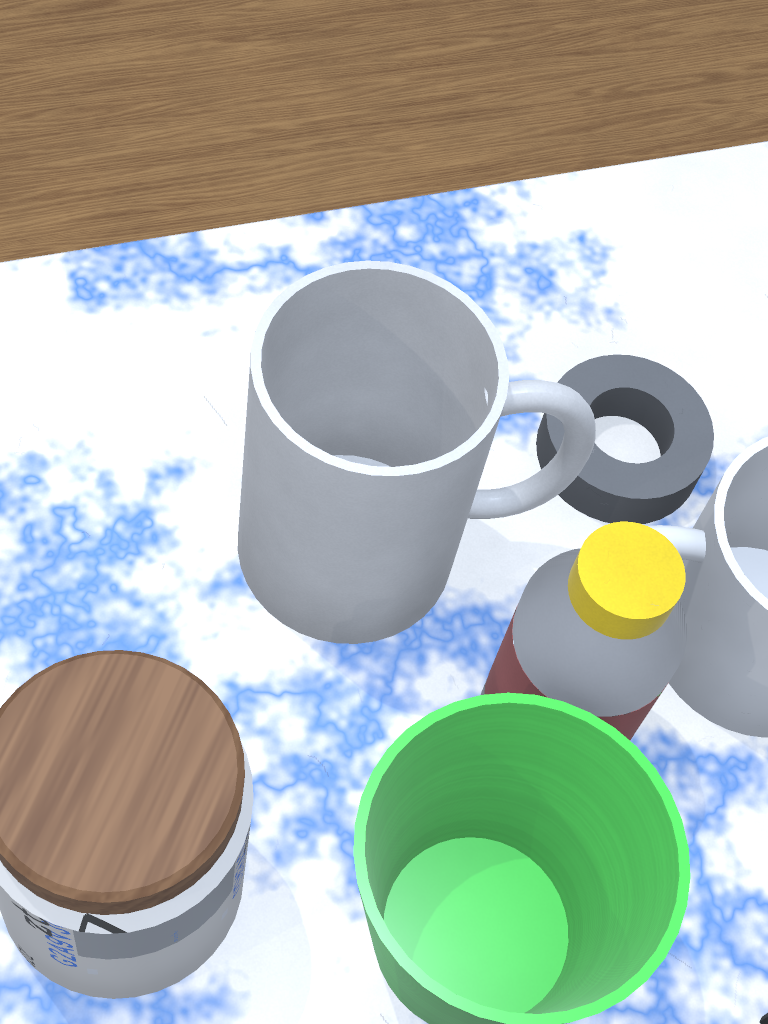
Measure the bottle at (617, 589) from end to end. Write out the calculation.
Real size ≈ 5.6 cm
Edge pixels: (570, 703), (644, 525)
Size in pixels = sqrt((644 - 570)^2 + (703 - 525)^2) = 193 px
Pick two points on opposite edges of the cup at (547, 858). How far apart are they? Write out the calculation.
Real size ≈ 9.0 cm
Edge pixels: (354, 858), (688, 858)
Size in pixels = 688 - 354 = 334 px
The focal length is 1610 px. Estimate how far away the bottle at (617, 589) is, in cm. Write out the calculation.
Depth = focal length * real size / size in pixels = 1610 * 5.6 / 193 = 46.7 cm
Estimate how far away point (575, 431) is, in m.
0.50
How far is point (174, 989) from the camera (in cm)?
47.9
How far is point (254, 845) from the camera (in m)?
0.50
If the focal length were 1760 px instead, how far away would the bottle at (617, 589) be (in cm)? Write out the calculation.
Depth = focal length * real size / size in pixels = 1760 * 5.6 / 193 = 51.1 cm
